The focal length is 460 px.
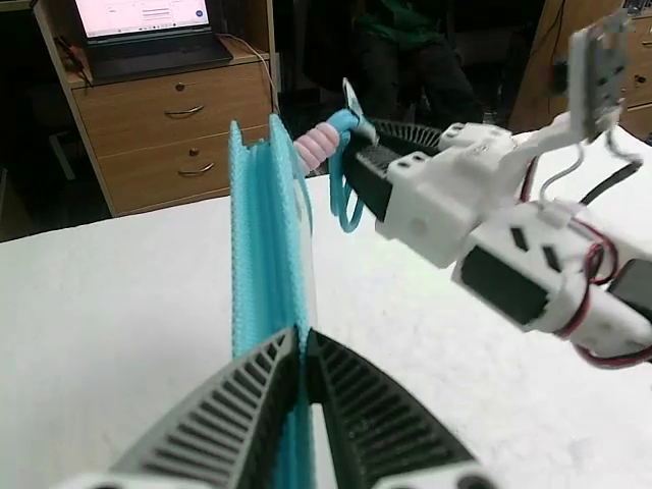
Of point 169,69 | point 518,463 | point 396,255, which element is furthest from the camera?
point 169,69

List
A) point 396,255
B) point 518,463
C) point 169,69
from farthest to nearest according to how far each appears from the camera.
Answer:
point 169,69
point 396,255
point 518,463

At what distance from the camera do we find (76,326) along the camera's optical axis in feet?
1.295

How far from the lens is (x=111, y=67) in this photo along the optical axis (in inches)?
44.08

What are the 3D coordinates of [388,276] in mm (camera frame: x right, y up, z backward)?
(68, -35, -442)

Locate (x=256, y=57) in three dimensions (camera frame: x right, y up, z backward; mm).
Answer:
(-160, 474, -1210)

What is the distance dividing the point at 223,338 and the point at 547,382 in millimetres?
266

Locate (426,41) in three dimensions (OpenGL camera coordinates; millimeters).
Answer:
(325, 593, -1392)

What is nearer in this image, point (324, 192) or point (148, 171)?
point (324, 192)

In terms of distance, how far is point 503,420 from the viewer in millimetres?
352

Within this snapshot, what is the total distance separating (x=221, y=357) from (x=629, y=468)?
314 millimetres

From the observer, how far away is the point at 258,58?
3.977 feet

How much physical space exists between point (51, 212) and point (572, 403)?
5.045ft

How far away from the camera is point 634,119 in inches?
60.29

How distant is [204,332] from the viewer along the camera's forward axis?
393mm

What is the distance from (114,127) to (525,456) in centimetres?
112.5

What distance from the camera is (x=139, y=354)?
0.379 meters

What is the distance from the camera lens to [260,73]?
48.54 inches

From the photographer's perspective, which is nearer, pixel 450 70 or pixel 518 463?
pixel 518 463

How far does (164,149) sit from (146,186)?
126 millimetres

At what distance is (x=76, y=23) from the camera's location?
1140mm

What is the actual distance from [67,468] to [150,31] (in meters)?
1.163

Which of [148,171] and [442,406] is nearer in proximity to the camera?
[442,406]
